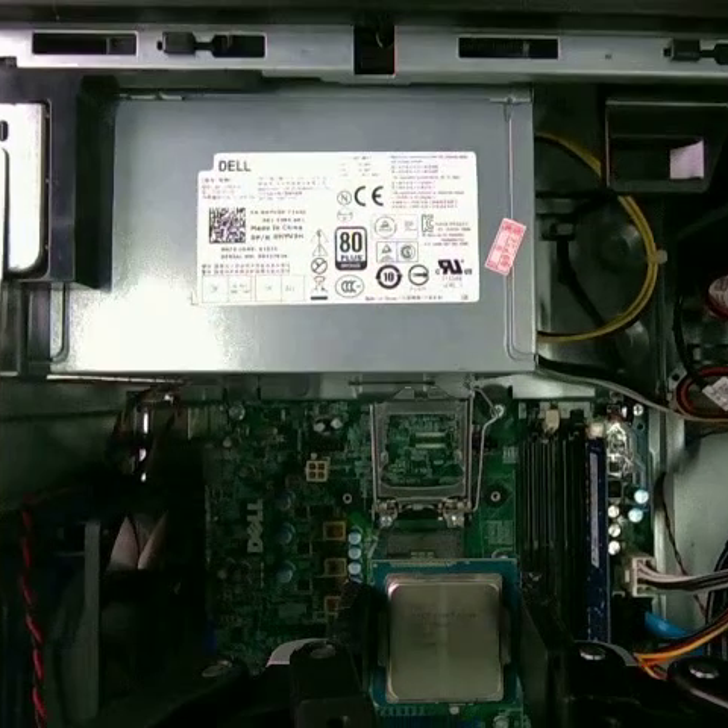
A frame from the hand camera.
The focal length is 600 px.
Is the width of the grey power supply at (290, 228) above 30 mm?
yes
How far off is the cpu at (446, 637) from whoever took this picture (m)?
Looks like 0.149 m.
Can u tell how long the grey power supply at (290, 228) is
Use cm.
Somewhere around 11.5 cm.
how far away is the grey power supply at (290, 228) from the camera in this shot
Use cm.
16.6 cm.
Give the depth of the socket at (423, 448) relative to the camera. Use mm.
Around 306 mm.
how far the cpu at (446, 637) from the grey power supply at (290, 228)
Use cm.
Just about 11.5 cm.
